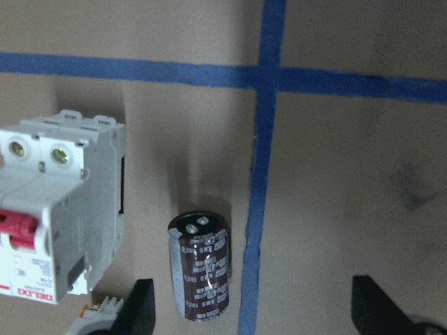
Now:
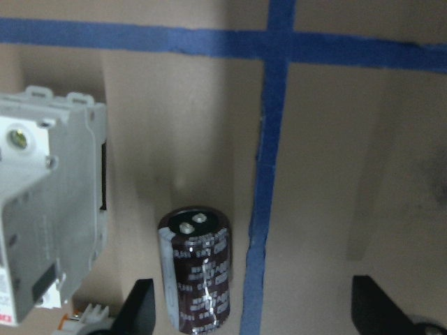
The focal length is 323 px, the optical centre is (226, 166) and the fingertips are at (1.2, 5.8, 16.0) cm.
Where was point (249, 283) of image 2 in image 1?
[246, 278]
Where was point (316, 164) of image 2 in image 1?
[301, 176]
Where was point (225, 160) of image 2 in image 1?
[225, 172]
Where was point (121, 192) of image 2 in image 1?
[136, 198]
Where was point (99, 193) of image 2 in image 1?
[118, 199]
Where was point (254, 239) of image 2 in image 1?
[250, 239]
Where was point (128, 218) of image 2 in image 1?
[142, 220]
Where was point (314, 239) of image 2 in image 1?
[302, 240]
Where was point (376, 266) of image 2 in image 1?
[356, 264]
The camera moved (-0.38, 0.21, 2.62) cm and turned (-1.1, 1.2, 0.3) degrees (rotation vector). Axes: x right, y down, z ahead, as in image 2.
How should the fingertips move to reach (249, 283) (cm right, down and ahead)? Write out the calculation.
Same point in image 1: (246, 278)
Lens distortion: small
Corrected for the turn = (246, 278) rotated by (1.1, -1.2, -0.3) degrees = (240, 271)
Shift in y = 271 - 283 = -12 px
Pixels from centre = 271 - 166 = 105 px
Depth = (focal length × move down - pixels from centre × move ahead) / shift = (323 × 0.21 - 105 × 2.62) / (-12) = (67.83 - 275.1) / (-12) = -207.27 / (-12) = 17.3 cm
Right of the camera = (x - centre x) × depth / focal length = (249 - 226) × 17.3 / 323 = 1.2 cm
Down from the camera = (y - centre y) × depth / focal length = (283 - 166) × 17.3 / 323 = 6.3 cm
Offset = (right, down, depth) - fingertips = (1.2, 6.3, 17.3) - (1.2, 5.8, 16.0) = (0.0, 0.5, 1.3) cm
Between the fingers? maybe
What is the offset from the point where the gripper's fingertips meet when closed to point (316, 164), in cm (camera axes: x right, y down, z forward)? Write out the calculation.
Same point in image 1: (301, 176)
Lens distortion: small
Corrected for the turn = (301, 176) rotated by (1.1, -1.2, -0.3) degrees = (294, 169)
Shift in x = 294 - 316 = -22 px
Pixels from centre = 294 - 226 = 68 px
Depth = (focal length × move right - pixels from centre × move ahead) / shift = (323 × (-0.38) - 68 × 2.62) / (-22) = (-122.74 - 178.16) / (-22) = -300.9 / (-22) = 13.7 cm
Right of the camera = (x - centre x) × depth / focal length = (316 - 226) × 13.7 / 323 = 3.8 cm
Down from the camera = (y - centre y) × depth / focal length = (164 - 166) × 13.7 / 323 = -0.1 cm
Offset = (right, down, depth) - fingertips = (3.8, -0.1, 13.7) - (1.2, 5.8, 16.0) = (2.6, -5.9, -2.3) cm
Between the fingers? no
